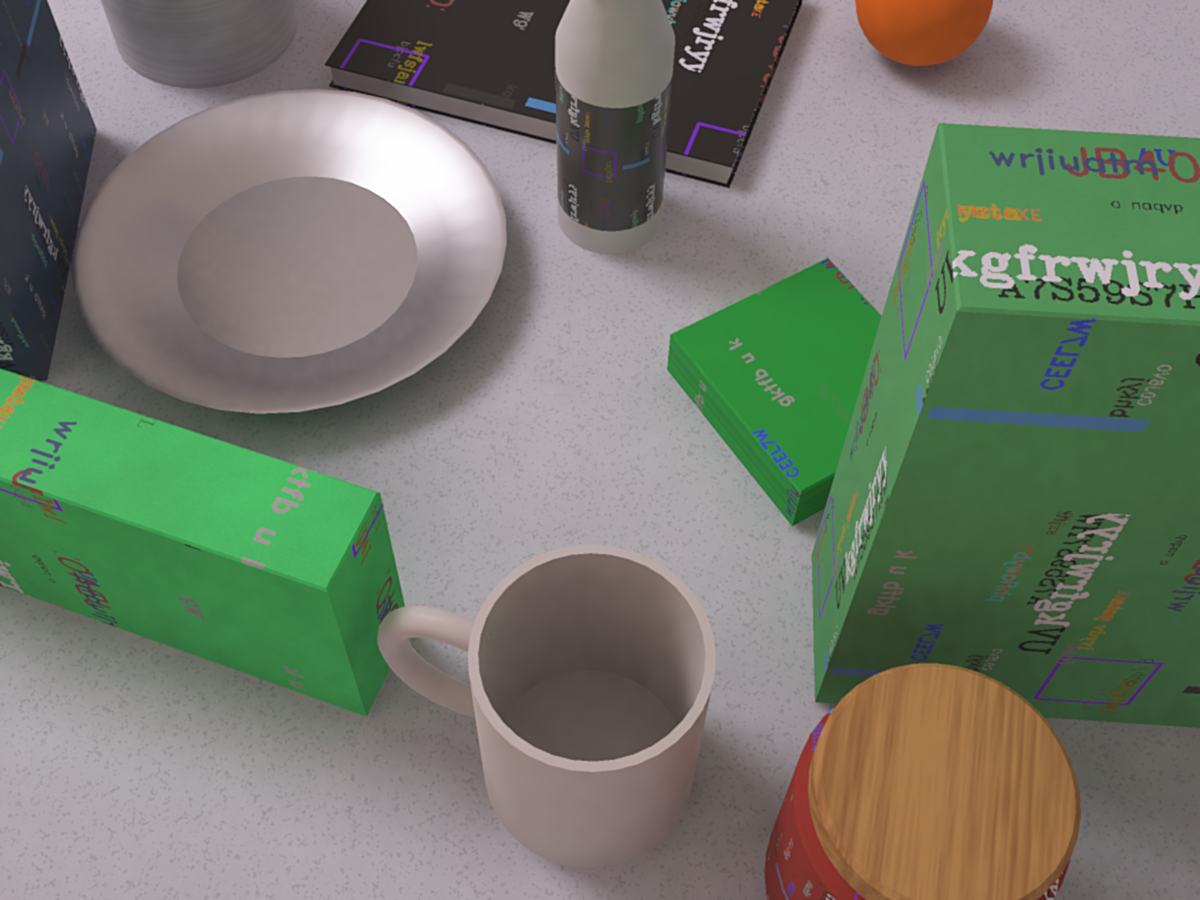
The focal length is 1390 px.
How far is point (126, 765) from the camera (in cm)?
48.1
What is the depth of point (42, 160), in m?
0.574
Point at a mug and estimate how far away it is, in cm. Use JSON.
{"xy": [576, 694], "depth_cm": 49.4}
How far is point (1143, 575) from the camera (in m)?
0.407
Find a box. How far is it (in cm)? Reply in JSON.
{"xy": [782, 380], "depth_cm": 54.5}
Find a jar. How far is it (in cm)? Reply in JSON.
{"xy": [927, 796], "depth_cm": 37.8}
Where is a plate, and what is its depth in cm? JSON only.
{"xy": [289, 251], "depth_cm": 60.5}
